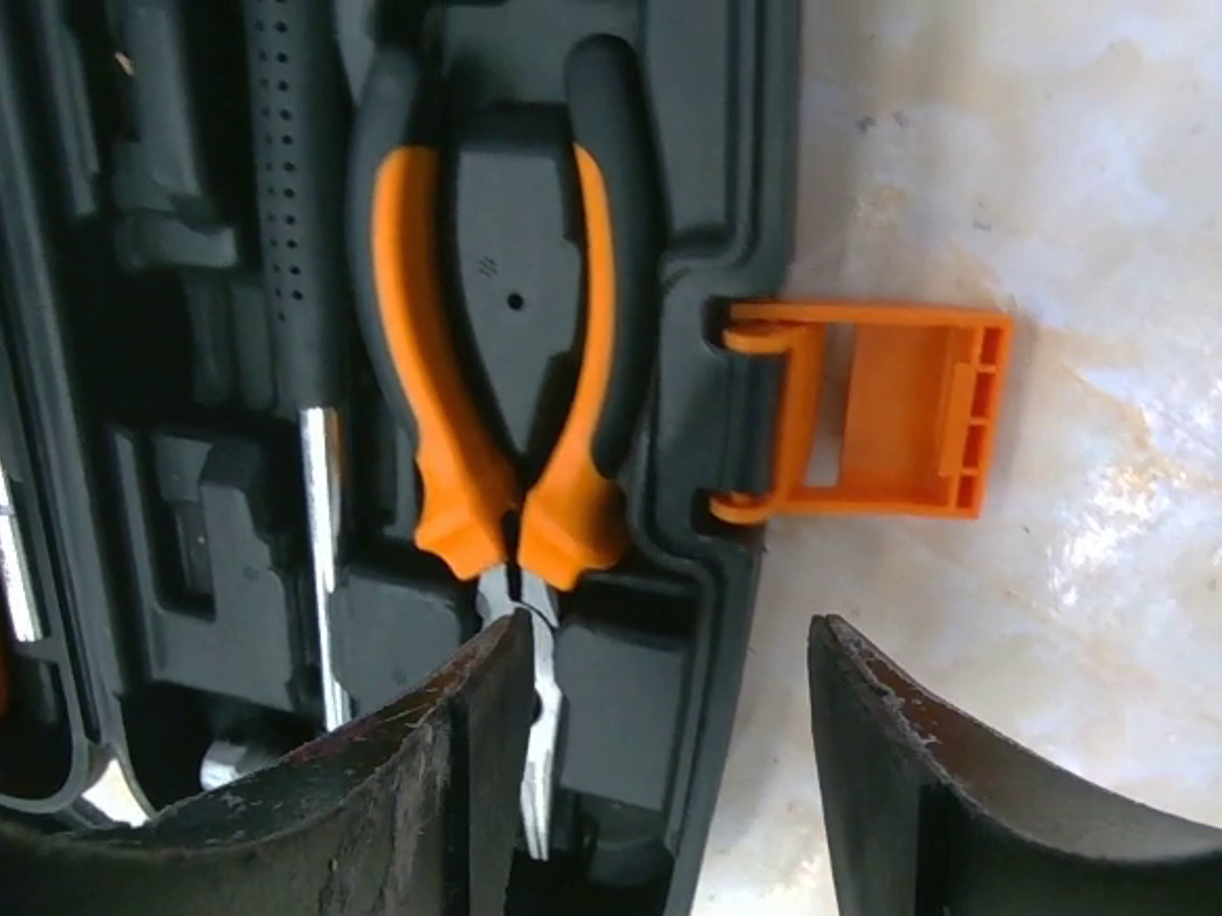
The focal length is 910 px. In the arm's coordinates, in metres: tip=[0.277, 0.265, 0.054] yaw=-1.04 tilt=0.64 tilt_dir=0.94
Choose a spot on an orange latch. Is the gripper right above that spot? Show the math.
Orange latch: at (875, 409)
Spot straight below the gripper: (686, 613)
Error right in the image: about 0.029 m
Error up in the image: about 0.033 m
Image right, in the arm's axes = (cos(yaw), sin(yaw)) = (cos(-1.04), sin(-1.04)) = (0.506, -0.862)
Image up, in the arm's axes = (-sin(yaw), cos(yaw)) = (0.862, 0.506)
Move = error right * image right + error up * image up = 0.029 * (0.506, -0.862) + 0.033 * (0.862, 0.506) = (0.043, -0.008) m
New position = tip + move = (0.277, 0.265) + (0.043, -0.008) = (0.320, 0.257) m
Distance to move = sqrt(0.043^2 + (-0.008)^2) = 0.044 m
Lined up (within 0.02 m)? 0.044 >= 0.02, so no
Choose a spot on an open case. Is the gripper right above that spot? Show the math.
Open case: at (757, 170)
Spot straight below the gripper: (686, 613)
Error right in the image: about 0.012 m
Error up in the image: about 0.072 m
Image right, in the arm's axes = (cos(yaw), sin(yaw)) = (cos(-1.04), sin(-1.04)) = (0.506, -0.862)
Image up, in the arm's axes = (-sin(yaw), cos(yaw)) = (0.862, 0.506)
Move = error right * image right + error up * image up = 0.012 * (0.506, -0.862) + 0.072 * (0.862, 0.506) = (0.068, 0.026) m
New position = tip + move = (0.277, 0.265) + (0.068, 0.026) = (0.345, 0.291) m
Distance to move = sqrt(0.068^2 + 0.026^2) = 0.073 m
Lined up (within 0.02 m)? 0.073 >= 0.02, so no
